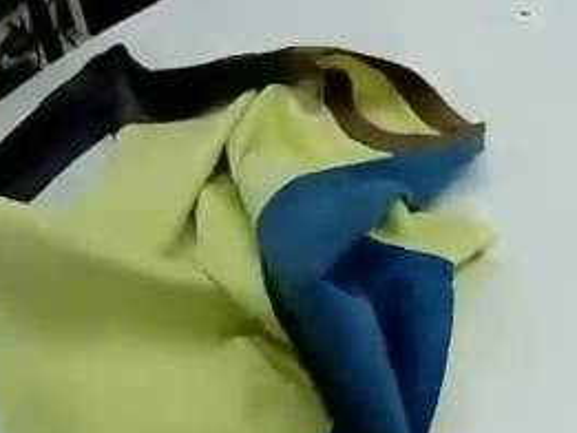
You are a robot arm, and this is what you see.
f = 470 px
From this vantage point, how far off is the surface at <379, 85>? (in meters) 0.272 meters
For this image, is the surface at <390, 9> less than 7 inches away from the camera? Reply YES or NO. NO
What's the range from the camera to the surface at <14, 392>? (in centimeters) 16.0 centimeters
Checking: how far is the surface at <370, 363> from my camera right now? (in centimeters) 11.4 centimeters
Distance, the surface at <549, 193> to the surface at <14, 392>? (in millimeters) 262 millimeters
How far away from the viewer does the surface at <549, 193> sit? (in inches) 8.0 inches
